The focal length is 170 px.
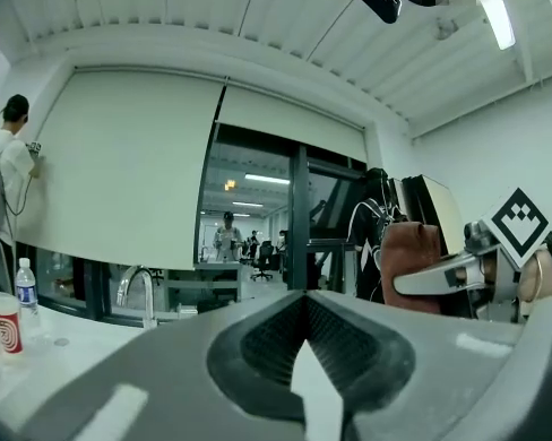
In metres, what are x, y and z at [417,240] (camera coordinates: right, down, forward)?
(0.168, 0.028, 0.162)

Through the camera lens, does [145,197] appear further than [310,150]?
No

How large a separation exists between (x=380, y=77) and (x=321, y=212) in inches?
68.83

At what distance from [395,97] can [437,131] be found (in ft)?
2.988

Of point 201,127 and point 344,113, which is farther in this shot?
point 344,113

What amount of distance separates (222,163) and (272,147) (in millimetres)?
2341

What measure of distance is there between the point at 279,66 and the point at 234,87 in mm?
486

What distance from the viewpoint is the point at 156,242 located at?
110.9cm

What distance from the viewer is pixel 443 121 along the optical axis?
4.791ft

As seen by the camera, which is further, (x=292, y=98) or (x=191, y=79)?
(x=292, y=98)

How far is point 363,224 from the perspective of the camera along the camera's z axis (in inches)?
44.53

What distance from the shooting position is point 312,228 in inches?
63.11

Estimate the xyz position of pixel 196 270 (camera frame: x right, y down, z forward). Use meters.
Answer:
(-1.060, 0.671, 2.175)

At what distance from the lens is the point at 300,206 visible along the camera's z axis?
1.519 metres

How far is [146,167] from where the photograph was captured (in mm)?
1104

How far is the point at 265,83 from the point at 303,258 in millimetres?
1727

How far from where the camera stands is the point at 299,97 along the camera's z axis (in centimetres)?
153.1

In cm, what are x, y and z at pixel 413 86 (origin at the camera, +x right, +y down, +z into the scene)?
(164.8, -164.6, 129.8)

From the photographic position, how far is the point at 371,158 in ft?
5.855

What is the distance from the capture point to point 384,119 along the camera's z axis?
1.749 metres

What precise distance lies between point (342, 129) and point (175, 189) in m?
1.853
